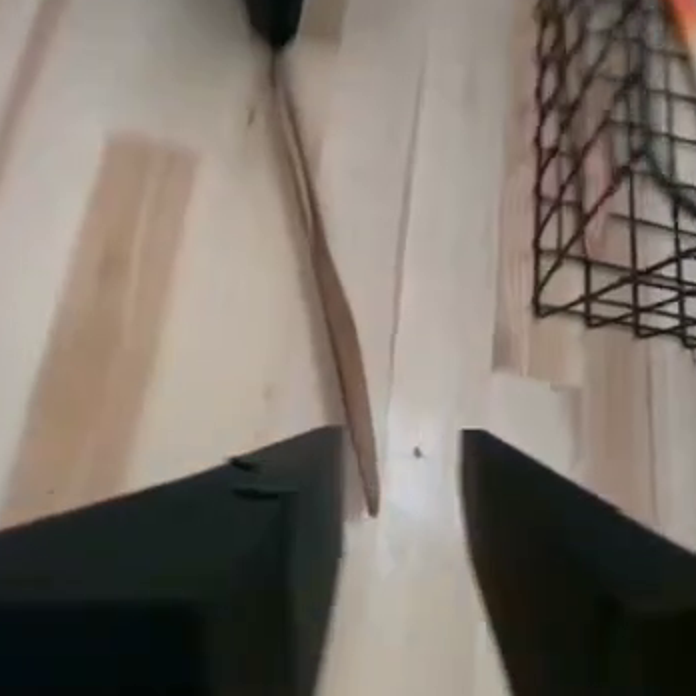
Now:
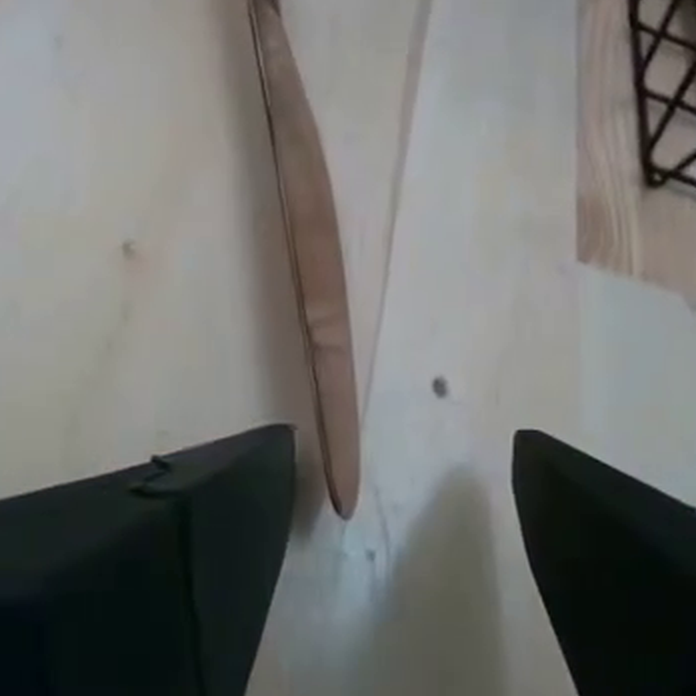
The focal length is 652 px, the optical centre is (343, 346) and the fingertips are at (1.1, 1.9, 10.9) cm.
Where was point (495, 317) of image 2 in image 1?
[445, 409]
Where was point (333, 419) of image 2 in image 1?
[366, 465]
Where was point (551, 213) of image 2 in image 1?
[478, 341]
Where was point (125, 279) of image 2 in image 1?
[265, 412]
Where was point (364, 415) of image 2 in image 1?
[383, 474]
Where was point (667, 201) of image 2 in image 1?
[547, 323]
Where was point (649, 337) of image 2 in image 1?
[528, 409]
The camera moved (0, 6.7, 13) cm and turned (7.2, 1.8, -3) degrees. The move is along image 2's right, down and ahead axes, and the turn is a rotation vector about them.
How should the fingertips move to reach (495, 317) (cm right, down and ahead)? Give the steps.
Match in image 1: (445, 409)
Lens distortion: small
Corrected for the turn = (445, 409) rotated by (-7.2, -1.8, 3) degrees = (420, 498)
Shift in y = 498 - 317 = 181 px
Pixels from centre = 498 - 346 = 152 px
Depth = (focal length * move down - pixels from centre * move ahead) / shift = (652 * 6.7 - 152 * 13) / 181 = (4368.4 - 1976) / 181 = 2392.4 / 181 = 13.2 cm
Right of the camera = (x - centre x) * depth / focal length = (495 - 343) * 13.2 / 652 = 3.1 cm
Down from the camera = (y - centre y) * depth / focal length = (317 - 346) * 13.2 / 652 = -0.6 cm
From the fingertips = (right, down, depth) - fingertips = (3.1, -0.6, 13.2) - (1.1, 1.9, 10.9) = (2.0, -2.5, 2.3) cm
Would the fingertips close on that exact spot? no
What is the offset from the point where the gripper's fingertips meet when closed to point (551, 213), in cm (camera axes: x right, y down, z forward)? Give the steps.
Match in image 1: (478, 341)
Lens distortion: small
Corrected for the turn = (478, 341) rotated by (-7.2, -1.8, 3) degrees = (456, 430)
Shift in y = 430 - 213 = 217 px
Pixels from centre = 430 - 346 = 84 px
Depth = (focal length * move down - pixels from centre * move ahead) / shift = (652 * 6.7 - 84 * 13) / 217 = (4368.4 - 1092) / 217 = 3276.4 / 217 = 15.1 cm
Right of the camera = (x - centre x) * depth / focal length = (551 - 343) * 15.1 / 652 = 4.8 cm
Down from the camera = (y - centre y) * depth / focal length = (213 - 346) * 15.1 / 652 = -3.1 cm
From the fingertips = (right, down, depth) - fingertips = (4.8, -3.1, 15.1) - (1.1, 1.9, 10.9) = (3.7, -5.0, 4.2) cm
Would the fingertips close on that exact spot? no
